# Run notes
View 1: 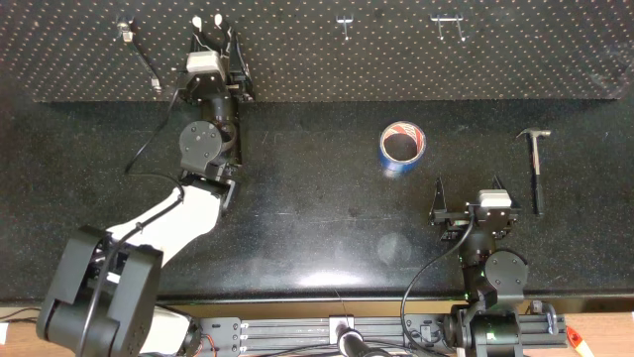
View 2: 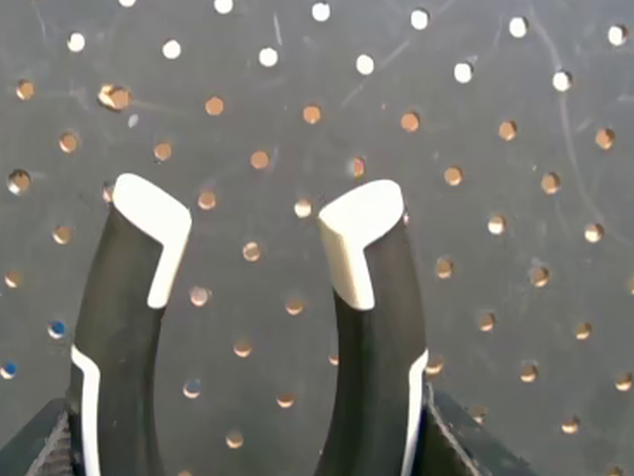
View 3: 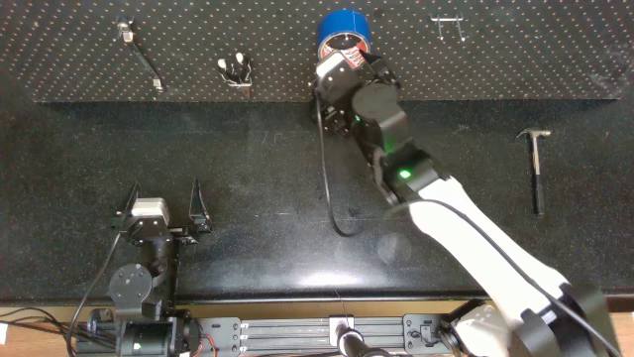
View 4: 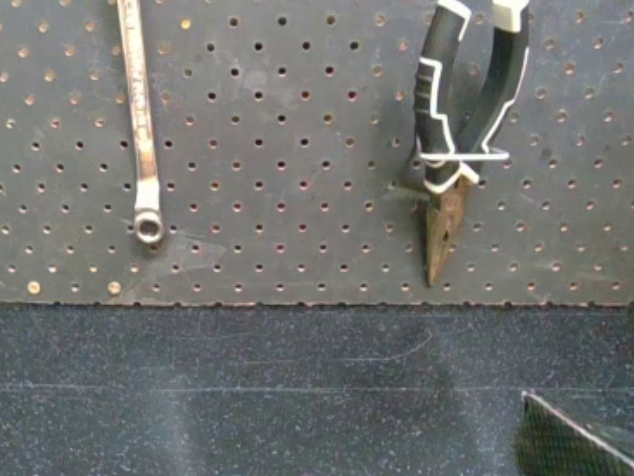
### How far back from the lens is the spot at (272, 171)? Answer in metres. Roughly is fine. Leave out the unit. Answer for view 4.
0.33

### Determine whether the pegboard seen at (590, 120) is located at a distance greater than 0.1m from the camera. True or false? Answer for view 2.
true

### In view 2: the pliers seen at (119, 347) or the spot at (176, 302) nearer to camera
pliers seen at (119, 347)

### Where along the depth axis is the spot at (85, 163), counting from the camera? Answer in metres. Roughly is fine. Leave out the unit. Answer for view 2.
0.14

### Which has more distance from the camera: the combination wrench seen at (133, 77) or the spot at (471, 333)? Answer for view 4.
spot at (471, 333)

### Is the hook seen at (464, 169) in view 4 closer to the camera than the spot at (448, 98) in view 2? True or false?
false

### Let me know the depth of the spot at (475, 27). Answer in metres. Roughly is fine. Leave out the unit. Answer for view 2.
0.15

